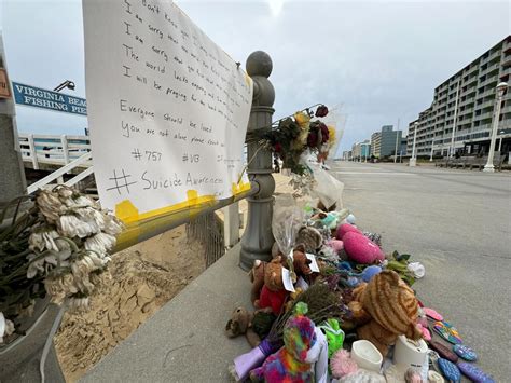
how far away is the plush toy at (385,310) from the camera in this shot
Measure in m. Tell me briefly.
It's about 0.801 m away.
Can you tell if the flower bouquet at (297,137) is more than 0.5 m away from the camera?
Yes.
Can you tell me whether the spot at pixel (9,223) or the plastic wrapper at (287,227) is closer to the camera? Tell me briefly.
Going with the spot at pixel (9,223).
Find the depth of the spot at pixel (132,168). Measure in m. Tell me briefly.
Around 0.629 m.
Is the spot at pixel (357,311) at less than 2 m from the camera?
Yes.
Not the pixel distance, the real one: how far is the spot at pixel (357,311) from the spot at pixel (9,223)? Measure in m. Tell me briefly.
I'd say 0.925 m.
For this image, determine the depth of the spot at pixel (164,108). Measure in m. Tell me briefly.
Roughly 0.687 m.
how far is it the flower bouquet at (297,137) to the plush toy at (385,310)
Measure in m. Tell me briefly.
Somewhere around 0.746 m.
